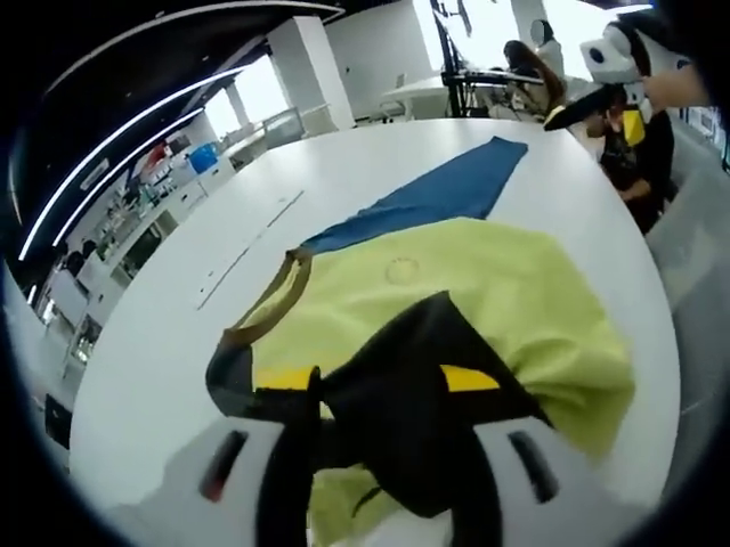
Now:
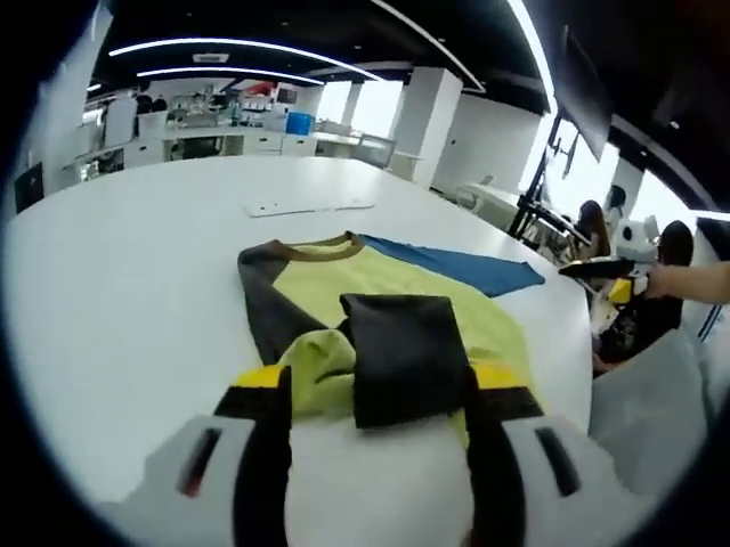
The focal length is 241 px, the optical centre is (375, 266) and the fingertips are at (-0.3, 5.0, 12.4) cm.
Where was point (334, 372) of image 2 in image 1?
[365, 497]
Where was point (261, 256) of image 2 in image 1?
[225, 362]
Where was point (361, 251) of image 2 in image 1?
[311, 269]
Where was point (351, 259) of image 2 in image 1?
[308, 289]
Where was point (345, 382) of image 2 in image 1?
[380, 498]
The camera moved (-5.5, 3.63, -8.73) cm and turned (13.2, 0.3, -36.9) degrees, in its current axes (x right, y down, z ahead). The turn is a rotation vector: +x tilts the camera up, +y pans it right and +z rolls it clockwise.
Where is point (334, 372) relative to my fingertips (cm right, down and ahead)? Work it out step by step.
In image 1: (365, 497)
Lens distortion: too large to triangulate
Depth by eye ≈ 14.7 cm
Right of the camera ≈ -2.7 cm
Down from the camera ≈ 7.0 cm
Offset = (right, down, depth) - fingertips = (-2.7, 7.0, 14.7) - (-0.3, 5.0, 12.4) = (-2.4, 2.0, 2.3) cm
Would closing now pinch that exact spot? no
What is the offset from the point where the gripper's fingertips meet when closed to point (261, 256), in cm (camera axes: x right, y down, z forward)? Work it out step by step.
In image 1: (225, 362)
Lens distortion: too large to triangulate
Depth by eye ≈ 26.6 cm
Right of the camera ≈ -13.6 cm
Down from the camera ≈ -1.1 cm
Offset = (right, down, depth) - fingertips = (-13.6, -1.1, 26.6) - (-0.3, 5.0, 12.4) = (-13.3, -6.1, 14.2) cm
Would closing now pinch that exact spot? no
